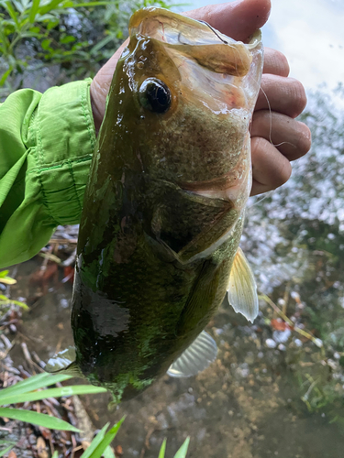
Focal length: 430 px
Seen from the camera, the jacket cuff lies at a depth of 9.5 in.
